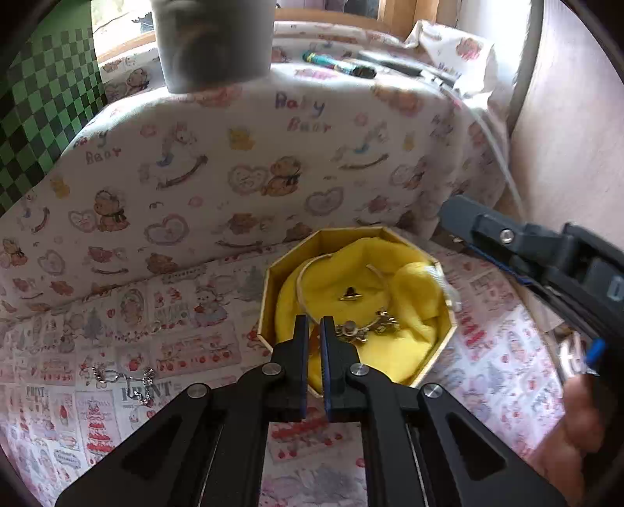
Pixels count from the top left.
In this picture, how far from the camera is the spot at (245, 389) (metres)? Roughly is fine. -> The depth is 0.07 metres.
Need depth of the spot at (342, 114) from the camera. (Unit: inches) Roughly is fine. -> I'd estimate 5 inches.
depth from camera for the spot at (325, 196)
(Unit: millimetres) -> Depth: 197 millimetres.
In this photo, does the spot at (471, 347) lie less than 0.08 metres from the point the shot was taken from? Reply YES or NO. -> NO.
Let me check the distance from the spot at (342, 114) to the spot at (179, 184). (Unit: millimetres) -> I get 114 millimetres.
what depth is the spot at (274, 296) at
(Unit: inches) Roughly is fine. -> About 6 inches from the camera.
